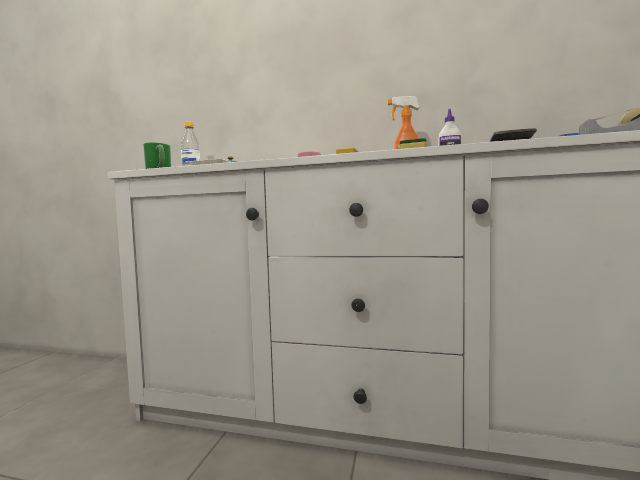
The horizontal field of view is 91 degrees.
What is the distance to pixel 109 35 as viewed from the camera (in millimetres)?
1408

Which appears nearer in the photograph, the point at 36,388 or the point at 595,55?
the point at 595,55

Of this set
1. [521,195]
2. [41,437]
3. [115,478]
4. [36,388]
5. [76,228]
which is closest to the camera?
[521,195]

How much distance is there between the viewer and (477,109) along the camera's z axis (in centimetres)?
107.8

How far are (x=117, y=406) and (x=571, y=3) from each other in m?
2.014

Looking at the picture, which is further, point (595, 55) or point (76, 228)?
point (76, 228)

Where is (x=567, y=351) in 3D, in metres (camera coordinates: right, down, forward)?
(0.555, 0.250, 0.709)

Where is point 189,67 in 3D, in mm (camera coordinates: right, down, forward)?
(-547, -723, 1326)

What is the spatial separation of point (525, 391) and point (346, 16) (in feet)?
4.275

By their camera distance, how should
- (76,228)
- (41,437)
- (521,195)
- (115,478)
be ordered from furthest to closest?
(76,228) → (41,437) → (115,478) → (521,195)

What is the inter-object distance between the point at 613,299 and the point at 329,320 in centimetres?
63.1

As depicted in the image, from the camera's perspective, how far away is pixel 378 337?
0.801m

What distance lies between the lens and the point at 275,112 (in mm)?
1250

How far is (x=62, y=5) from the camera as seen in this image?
4.782 feet

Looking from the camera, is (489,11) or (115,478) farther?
(489,11)

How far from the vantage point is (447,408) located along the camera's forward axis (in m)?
0.773

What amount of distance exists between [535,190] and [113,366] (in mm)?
1733

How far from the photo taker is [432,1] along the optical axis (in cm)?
108.8

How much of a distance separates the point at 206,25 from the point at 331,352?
135.5cm

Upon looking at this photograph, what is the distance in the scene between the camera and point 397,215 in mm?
769

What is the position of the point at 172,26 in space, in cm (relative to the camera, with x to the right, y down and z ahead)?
(-62.1, -89.9, 133.1)

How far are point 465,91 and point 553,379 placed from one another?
903 mm

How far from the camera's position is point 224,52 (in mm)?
1284
